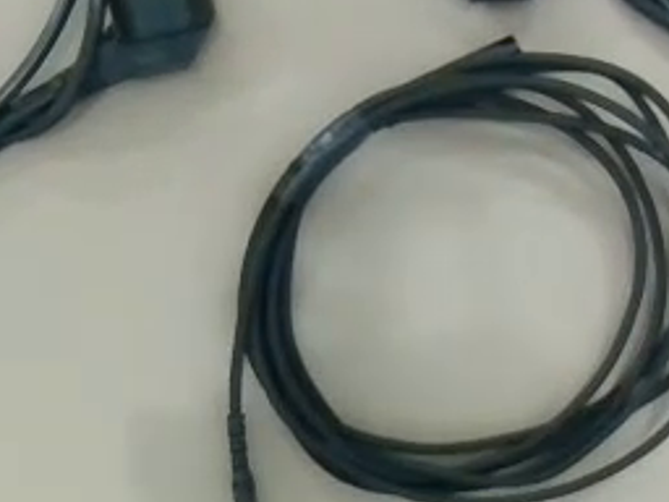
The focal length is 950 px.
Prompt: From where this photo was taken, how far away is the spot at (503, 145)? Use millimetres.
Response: 343 mm.

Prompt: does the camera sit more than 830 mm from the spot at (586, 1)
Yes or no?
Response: No.

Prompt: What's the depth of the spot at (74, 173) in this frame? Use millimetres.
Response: 347 mm.

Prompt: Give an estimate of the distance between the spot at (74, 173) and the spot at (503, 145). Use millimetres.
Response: 158 mm.

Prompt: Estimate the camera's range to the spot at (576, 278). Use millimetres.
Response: 339 mm.

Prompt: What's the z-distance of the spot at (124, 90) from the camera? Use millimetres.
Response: 349 mm.

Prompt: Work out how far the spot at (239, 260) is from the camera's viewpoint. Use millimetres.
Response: 343 mm.

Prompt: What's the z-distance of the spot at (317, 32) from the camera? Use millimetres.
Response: 347 mm.

